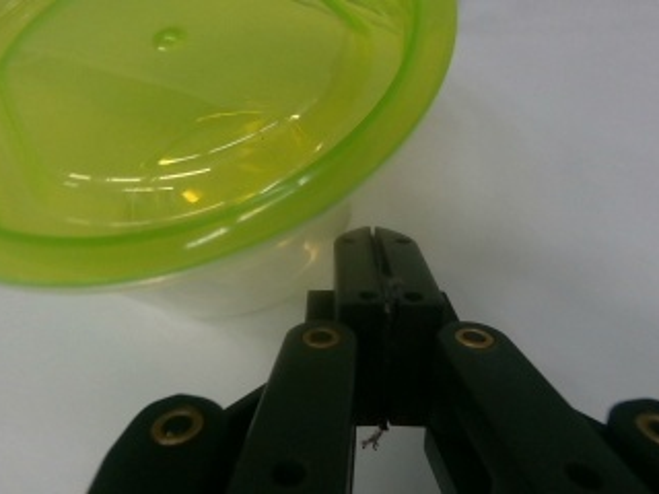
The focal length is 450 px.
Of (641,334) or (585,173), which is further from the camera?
(585,173)

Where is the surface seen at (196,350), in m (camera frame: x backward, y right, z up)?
(-0.116, -0.035, -0.027)

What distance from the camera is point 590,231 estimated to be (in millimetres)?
141

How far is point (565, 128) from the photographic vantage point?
15.8 cm

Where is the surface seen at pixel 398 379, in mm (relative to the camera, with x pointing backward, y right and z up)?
(-81, 12, -24)

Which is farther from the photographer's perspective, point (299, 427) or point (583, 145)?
point (583, 145)

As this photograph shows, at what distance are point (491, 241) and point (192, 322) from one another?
0.093 meters

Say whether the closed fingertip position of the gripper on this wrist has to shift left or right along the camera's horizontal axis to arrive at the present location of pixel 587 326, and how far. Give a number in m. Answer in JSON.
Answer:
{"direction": "right", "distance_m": 0.066}

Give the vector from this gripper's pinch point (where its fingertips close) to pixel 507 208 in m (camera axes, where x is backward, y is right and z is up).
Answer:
(-0.033, 0.050, 0.021)

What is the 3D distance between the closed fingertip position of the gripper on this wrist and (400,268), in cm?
2.4

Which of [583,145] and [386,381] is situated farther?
[583,145]

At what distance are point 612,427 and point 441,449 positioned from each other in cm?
2.6

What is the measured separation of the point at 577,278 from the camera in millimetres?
134

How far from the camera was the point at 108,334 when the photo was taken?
0.434 ft

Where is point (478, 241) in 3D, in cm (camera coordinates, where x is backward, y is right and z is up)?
(-14.1, 4.7, 0.2)

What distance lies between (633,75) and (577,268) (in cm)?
8.8

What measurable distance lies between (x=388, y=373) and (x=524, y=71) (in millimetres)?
143

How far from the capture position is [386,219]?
141 millimetres

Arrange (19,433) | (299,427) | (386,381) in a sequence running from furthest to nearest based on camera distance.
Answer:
(19,433) > (386,381) > (299,427)

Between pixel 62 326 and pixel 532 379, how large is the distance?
132 millimetres

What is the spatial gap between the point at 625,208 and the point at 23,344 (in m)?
0.192

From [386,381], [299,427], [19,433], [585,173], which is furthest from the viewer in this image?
[585,173]

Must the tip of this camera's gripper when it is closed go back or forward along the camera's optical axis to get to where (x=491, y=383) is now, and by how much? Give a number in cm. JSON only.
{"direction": "back", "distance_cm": 5.0}

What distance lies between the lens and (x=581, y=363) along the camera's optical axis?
12.4 centimetres

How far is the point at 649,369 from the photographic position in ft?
0.401

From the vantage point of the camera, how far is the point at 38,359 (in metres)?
0.130

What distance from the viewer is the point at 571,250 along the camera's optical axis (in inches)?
5.44
